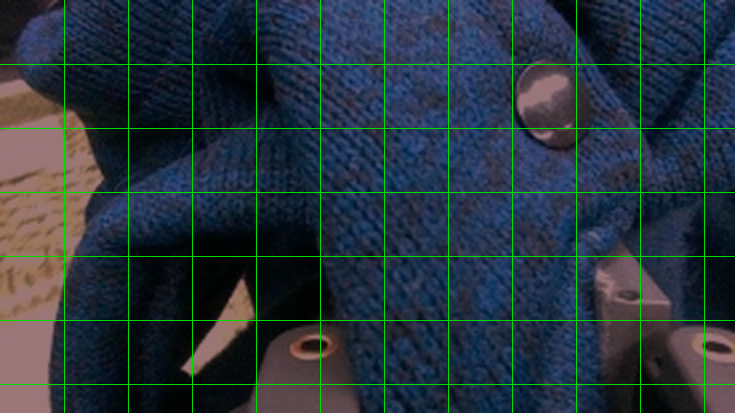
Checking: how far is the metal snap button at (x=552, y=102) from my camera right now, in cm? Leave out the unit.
7.9
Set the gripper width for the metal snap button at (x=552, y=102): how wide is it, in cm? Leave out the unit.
1.2
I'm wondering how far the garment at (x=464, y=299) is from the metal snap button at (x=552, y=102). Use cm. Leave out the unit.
3.0
